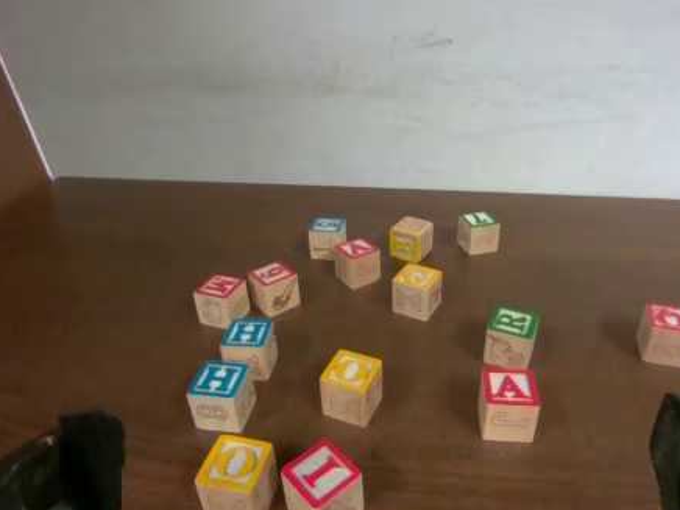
Measured from the camera, is point (128, 354) farther than point (481, 279)?
Answer:
No.
How far is it from point (652, 317) over to point (298, 265)?
Answer:
Approx. 0.296 meters.
What distance separates point (298, 265) from the camera?
Answer:
Approx. 0.482 meters.
Point (619, 116) from point (128, 354), distance?
Answer:
Approx. 0.533 meters.
depth from camera for point (652, 317)
Answer:
Approx. 0.337 meters.
If you measured straight from point (11, 308) to point (481, 279) with a ruler, what would you get?
Answer:
Approx. 0.406 meters.
